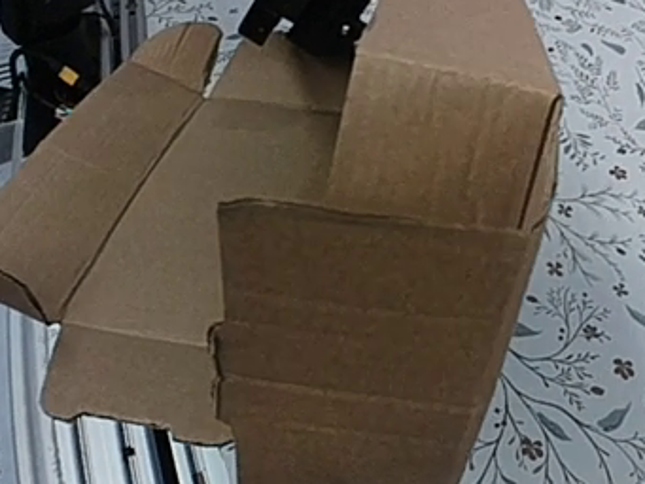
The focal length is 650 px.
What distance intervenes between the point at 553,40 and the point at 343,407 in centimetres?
62.9

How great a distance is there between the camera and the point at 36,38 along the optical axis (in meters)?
0.486

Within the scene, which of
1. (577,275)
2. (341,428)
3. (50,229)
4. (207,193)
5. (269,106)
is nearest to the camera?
(341,428)

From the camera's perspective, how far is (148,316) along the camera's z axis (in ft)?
0.679

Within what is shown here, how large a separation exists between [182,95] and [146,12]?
37.4cm

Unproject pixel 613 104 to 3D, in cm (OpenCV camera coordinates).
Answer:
(28.8, -13.8, 58.7)

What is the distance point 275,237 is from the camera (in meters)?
0.101

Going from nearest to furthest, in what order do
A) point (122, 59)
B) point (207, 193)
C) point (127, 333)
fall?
point (127, 333)
point (207, 193)
point (122, 59)

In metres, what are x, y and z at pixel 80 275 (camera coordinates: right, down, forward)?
(-0.086, 0.012, 0.218)

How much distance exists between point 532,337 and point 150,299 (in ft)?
0.979

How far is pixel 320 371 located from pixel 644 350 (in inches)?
15.25

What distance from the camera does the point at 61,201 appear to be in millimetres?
239

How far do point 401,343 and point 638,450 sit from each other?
35.0 cm

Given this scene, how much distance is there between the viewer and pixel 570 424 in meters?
0.389

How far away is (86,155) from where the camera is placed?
26.4 cm

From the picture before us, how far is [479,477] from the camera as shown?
0.368 metres

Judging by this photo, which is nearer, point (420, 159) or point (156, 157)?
point (420, 159)

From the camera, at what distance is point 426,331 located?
109mm

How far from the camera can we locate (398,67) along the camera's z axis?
0.136 m

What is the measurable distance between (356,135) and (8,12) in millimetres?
443

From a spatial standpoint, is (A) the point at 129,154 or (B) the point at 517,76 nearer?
(B) the point at 517,76

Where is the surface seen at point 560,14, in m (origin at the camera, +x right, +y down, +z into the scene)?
(0.272, -0.266, 0.680)

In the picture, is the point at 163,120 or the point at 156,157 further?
the point at 163,120
